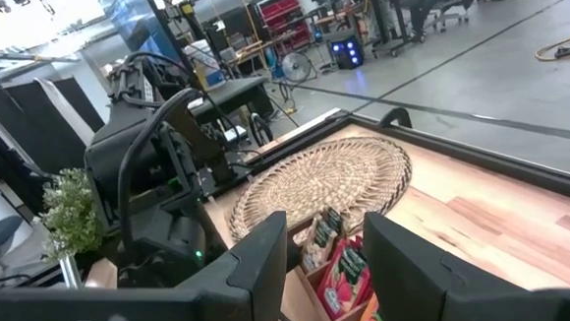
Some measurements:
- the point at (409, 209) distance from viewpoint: 0.47 m
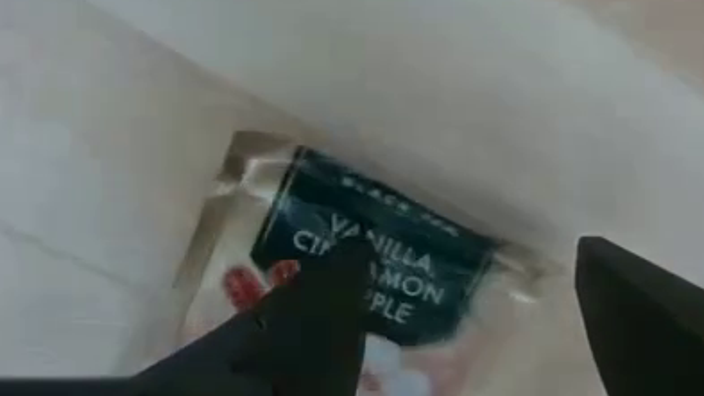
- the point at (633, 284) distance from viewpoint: 0.08 m
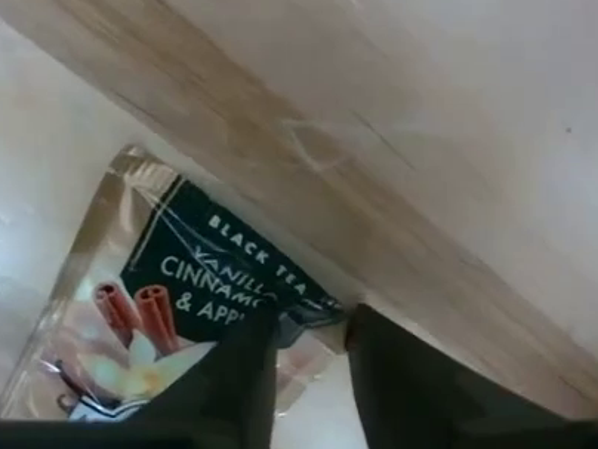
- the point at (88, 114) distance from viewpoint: 0.08 m
